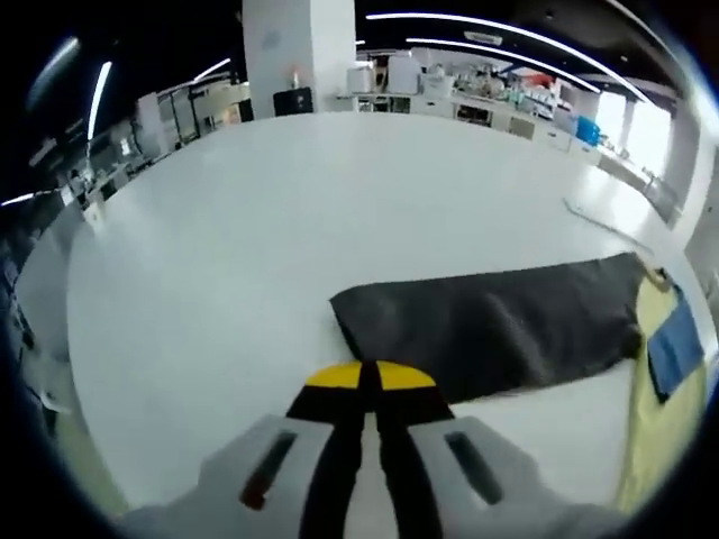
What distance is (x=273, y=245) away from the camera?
0.785 feet

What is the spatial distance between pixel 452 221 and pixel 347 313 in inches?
6.69

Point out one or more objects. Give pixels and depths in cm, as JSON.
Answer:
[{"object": "white table", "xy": [258, 224], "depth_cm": 27.2}]

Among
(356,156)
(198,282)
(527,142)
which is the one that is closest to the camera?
(198,282)

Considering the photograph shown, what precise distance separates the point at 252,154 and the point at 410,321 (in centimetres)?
58.7

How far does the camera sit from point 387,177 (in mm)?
346

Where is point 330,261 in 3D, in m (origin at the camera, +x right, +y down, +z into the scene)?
(-0.034, -0.005, 0.218)

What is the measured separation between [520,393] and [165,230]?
49.4 cm

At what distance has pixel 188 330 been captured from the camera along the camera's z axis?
162 mm

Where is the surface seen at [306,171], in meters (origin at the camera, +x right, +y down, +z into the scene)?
(-0.108, -0.166, 0.384)

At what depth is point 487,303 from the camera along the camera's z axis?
0.156 metres

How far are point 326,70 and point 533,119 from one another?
2.123 meters

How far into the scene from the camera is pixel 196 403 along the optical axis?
118mm

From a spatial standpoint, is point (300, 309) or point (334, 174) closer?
point (300, 309)

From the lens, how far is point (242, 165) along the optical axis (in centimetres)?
45.9

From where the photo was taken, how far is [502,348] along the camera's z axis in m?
0.136

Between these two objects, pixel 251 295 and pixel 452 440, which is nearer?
pixel 452 440

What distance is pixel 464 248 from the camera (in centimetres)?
22.5
